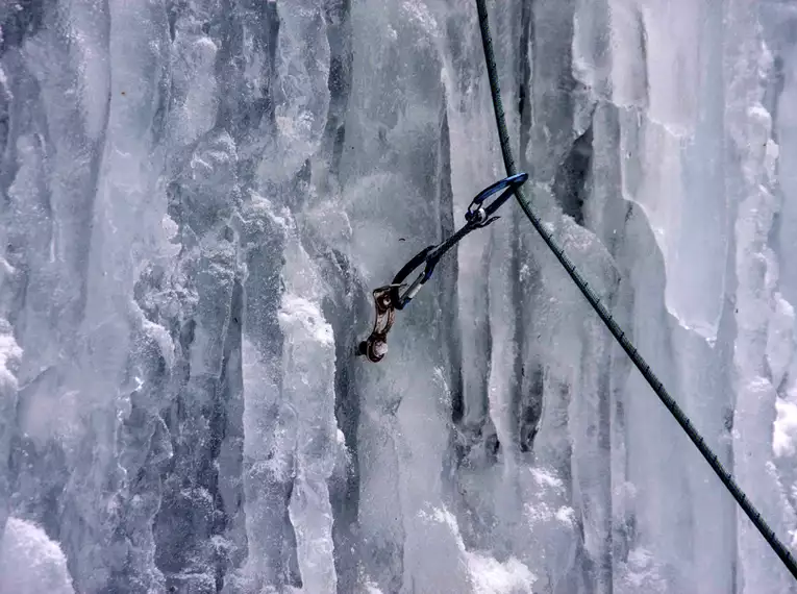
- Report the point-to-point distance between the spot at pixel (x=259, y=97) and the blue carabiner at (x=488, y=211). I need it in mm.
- The spot at pixel (x=259, y=97) and the blue carabiner at (x=488, y=211) sit about 300 mm from each other.
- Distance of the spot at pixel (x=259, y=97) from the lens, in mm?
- Seen from the camera, the spot at pixel (x=259, y=97) lies at a depth of 983 mm.
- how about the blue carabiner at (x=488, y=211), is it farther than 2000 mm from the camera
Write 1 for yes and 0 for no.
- 0
